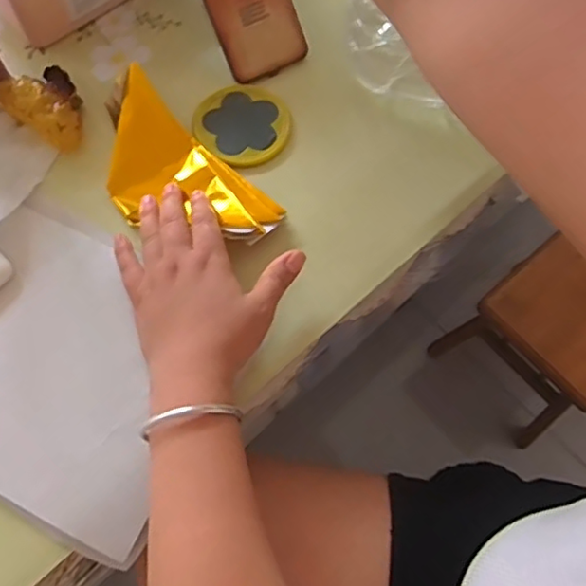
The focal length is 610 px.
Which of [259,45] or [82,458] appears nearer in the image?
[82,458]

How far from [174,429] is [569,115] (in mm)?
266

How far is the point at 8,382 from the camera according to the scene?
43.3 centimetres

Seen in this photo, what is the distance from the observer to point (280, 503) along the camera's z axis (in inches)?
18.05

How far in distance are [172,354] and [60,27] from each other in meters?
0.355

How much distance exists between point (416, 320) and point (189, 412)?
695 mm

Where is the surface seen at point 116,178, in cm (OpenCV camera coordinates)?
(-14.9, -9.6, 50.0)

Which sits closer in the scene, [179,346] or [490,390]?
[179,346]

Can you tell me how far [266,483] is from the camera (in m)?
0.465

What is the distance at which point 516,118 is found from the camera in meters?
0.252

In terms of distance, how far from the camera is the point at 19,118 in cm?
50.4

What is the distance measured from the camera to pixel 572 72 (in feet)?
0.757

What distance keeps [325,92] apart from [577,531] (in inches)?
15.46

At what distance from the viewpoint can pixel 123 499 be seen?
415 millimetres

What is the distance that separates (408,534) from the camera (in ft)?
1.796

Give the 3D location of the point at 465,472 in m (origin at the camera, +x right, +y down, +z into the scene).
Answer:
(0.155, 0.162, 0.578)

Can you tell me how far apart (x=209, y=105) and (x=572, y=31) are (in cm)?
35.8

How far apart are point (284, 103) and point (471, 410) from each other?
682mm

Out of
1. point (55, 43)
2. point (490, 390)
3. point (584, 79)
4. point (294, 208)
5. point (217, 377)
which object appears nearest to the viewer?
point (584, 79)

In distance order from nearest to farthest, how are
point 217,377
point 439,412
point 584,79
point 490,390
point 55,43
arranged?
point 584,79 → point 217,377 → point 55,43 → point 490,390 → point 439,412

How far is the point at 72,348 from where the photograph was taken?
0.445m

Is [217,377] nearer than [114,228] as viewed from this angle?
Yes

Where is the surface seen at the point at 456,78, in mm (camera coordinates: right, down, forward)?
(73, -96, 272)
